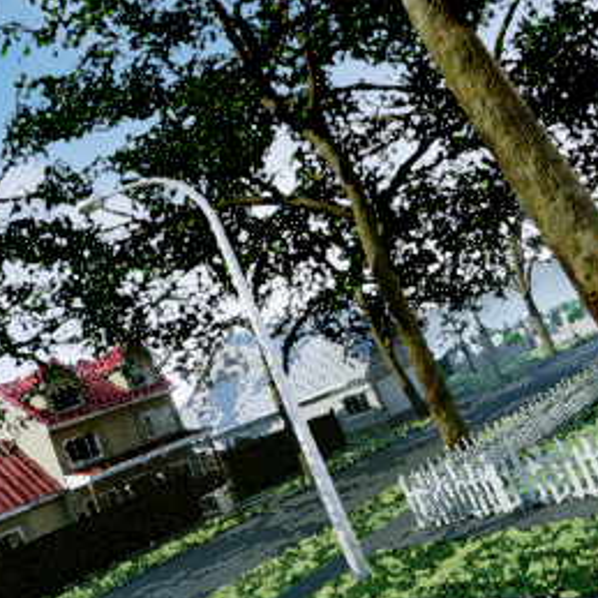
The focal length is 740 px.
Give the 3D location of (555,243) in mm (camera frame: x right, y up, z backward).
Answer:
(4507, 965, -14931)

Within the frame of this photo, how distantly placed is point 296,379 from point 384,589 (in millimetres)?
35491

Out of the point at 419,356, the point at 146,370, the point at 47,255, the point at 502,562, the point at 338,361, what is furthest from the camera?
the point at 338,361

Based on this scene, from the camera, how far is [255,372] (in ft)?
172

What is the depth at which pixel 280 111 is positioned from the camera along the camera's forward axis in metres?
25.5

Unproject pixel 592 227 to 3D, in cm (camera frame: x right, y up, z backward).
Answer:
(502, 122, -1463)

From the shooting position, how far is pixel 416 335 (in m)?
23.6

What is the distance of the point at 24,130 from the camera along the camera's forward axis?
78.2ft

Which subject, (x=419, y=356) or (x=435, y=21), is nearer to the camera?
(x=435, y=21)

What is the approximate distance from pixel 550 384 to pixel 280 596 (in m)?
24.1

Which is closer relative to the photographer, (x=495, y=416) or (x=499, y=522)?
(x=499, y=522)

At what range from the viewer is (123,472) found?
35.4 meters

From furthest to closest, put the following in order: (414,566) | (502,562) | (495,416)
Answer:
(495,416) > (414,566) > (502,562)

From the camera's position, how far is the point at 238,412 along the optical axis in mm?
50766

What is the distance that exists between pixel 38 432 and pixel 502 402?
21.5 metres

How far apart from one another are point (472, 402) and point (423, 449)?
12529 millimetres

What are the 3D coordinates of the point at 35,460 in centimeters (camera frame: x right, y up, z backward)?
(-1302, -803, -3429)

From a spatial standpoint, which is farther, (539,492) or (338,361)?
(338,361)

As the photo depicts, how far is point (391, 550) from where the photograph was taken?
1484cm

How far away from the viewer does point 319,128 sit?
993 inches

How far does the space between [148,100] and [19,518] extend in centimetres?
1941

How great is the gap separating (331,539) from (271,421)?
3111 centimetres

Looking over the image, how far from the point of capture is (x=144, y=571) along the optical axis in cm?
2375
